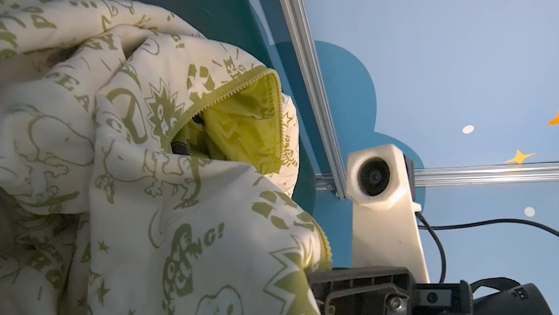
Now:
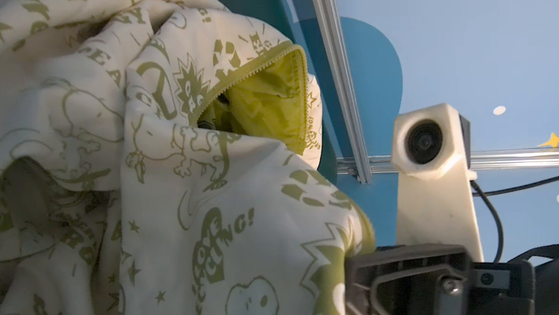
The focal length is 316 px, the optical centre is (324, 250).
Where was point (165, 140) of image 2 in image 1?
[136, 164]
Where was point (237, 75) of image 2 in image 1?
[211, 98]
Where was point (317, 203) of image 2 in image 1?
[282, 225]
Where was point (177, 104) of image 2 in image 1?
[149, 128]
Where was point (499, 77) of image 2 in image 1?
[466, 99]
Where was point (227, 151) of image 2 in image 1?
[199, 173]
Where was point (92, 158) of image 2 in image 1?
[60, 182]
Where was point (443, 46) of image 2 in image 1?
[413, 69]
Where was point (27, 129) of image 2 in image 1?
out of view
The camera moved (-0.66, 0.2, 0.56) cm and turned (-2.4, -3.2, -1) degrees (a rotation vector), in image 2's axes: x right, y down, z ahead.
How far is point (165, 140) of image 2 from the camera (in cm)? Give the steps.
Match in image 1: (136, 164)
Lens distortion: small, but non-square pixels can throw off triangulation
Depth ~ 14.5 cm
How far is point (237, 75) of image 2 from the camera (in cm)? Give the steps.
Match in image 1: (211, 98)
Lens distortion: small, but non-square pixels can throw off triangulation
Depth ~ 26.9 cm
